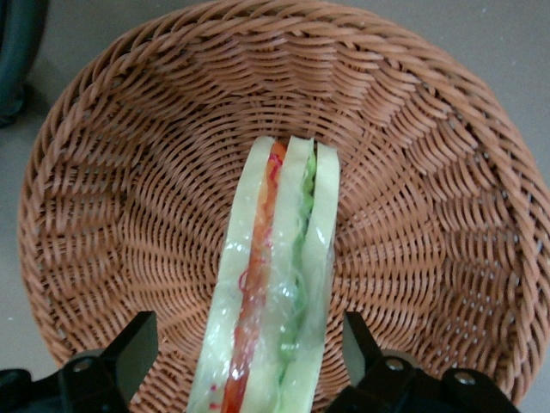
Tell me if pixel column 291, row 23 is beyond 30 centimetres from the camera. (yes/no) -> No.
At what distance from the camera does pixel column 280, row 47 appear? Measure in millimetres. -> 160 millimetres or so.
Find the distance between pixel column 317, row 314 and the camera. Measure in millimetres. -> 144 millimetres, roughly.
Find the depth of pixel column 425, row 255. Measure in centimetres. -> 20.2 centimetres from the camera.
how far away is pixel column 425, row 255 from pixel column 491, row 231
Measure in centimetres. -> Just about 4.2 centimetres.
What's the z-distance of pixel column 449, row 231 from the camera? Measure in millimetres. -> 195 millimetres or so.
